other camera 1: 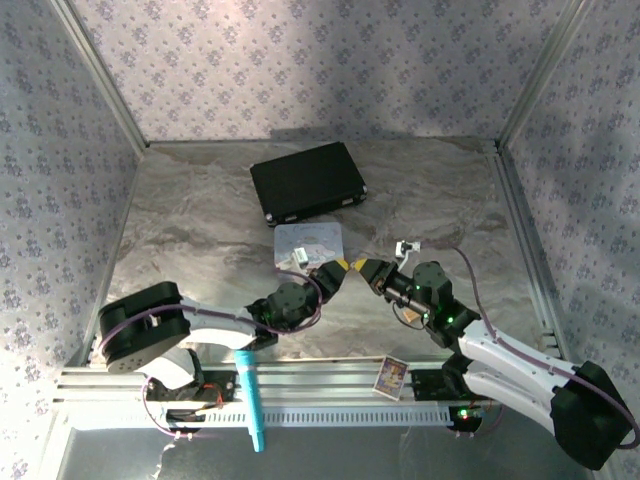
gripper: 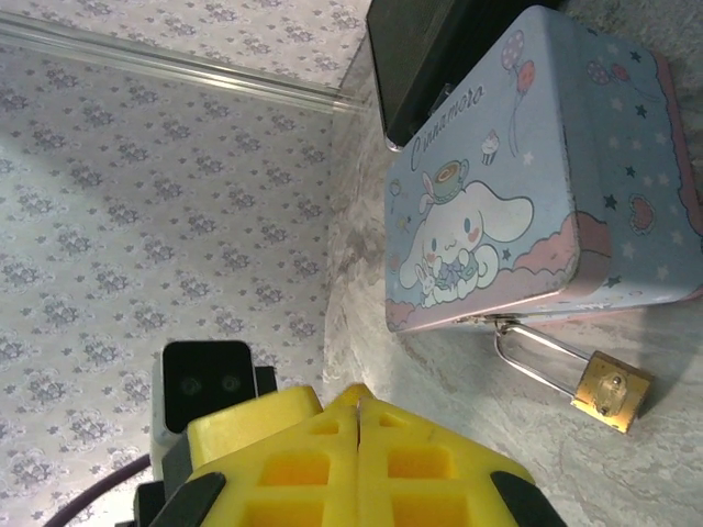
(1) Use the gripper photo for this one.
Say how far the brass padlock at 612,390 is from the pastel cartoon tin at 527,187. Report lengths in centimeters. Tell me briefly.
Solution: Looks like 10 centimetres.
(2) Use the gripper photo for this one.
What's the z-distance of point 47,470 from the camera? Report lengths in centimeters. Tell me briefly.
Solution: Estimated at 61 centimetres.
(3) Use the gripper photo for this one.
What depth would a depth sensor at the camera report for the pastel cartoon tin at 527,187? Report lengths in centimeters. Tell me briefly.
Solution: Its depth is about 18 centimetres.
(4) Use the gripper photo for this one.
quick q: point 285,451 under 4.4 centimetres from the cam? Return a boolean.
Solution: false
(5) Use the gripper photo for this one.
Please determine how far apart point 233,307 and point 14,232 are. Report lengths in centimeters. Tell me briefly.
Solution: Approximately 35 centimetres.
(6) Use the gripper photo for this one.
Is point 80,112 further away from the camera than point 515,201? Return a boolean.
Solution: true
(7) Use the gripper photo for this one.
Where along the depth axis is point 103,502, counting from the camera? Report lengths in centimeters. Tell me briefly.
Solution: It's roughly 62 centimetres from the lens.
